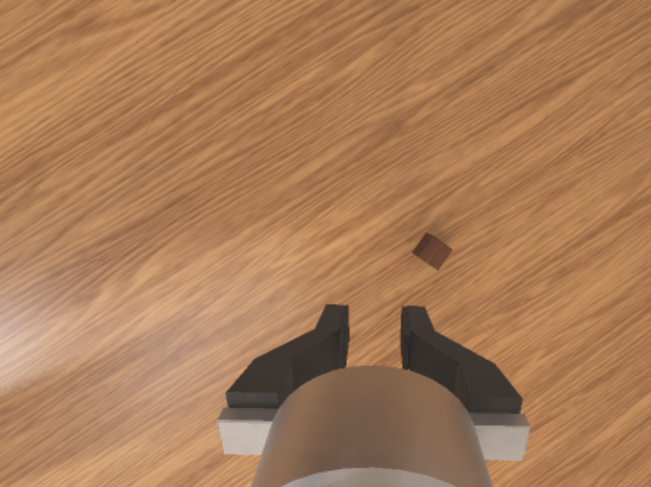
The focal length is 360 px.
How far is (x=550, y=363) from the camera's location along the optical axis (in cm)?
30.4

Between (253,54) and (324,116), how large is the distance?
6.1 cm

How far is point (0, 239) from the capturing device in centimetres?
27.4

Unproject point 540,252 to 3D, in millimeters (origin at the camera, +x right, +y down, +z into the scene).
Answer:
(186, 8, 288)

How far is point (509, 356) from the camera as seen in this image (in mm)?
302

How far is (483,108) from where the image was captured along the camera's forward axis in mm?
269

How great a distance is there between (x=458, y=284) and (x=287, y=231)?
0.482ft

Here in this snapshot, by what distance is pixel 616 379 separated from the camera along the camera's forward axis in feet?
1.016

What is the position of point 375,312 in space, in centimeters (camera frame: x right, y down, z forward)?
(4.2, 5.7, 29.1)

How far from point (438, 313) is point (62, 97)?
307mm

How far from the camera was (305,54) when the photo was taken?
0.261 metres

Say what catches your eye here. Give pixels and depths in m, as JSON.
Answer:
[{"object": "cube", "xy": [432, 250], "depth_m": 0.264}]

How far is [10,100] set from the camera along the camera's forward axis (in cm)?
26.1

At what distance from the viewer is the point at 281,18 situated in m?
0.257
